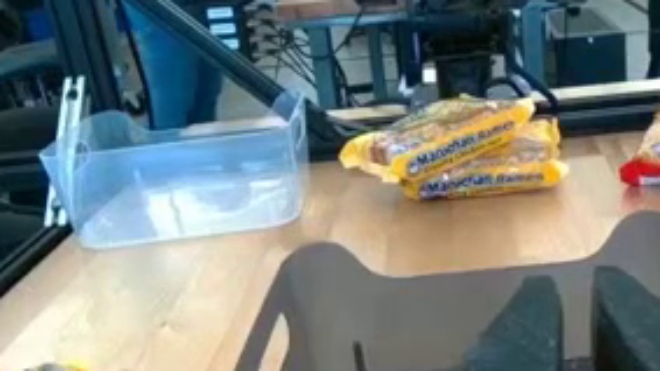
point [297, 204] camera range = 625 mm.
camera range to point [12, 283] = 611 mm.
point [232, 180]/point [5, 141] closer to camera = Point [232, 180].
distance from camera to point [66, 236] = 685 mm.
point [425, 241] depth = 547 mm.
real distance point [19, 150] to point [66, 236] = 241 mm.
